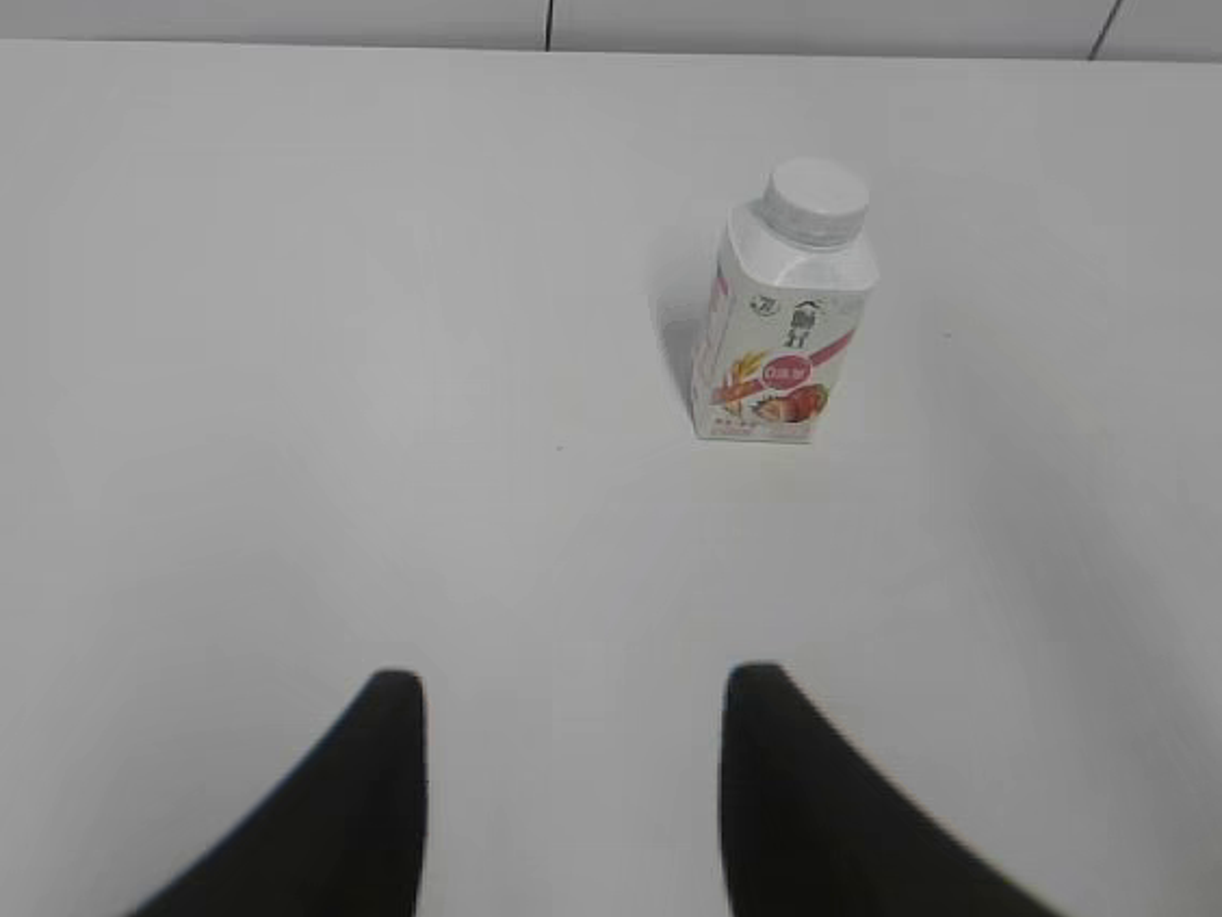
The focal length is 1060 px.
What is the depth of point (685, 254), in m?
0.547
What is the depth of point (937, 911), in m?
0.072
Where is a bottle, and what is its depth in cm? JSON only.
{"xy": [796, 263], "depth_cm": 39.2}
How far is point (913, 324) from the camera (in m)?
0.524
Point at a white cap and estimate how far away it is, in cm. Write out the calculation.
Location: (815, 202)
Endpoints: (767, 186), (863, 218)
Size in pixels = √((863 − 767)² + (218 − 186)²) = 101 px
Actual size ≈ 3.7 cm
Depth = focal length × actual size ÷ size in pixels = 1060 × 3.7 ÷ 101 = 38.8 cm
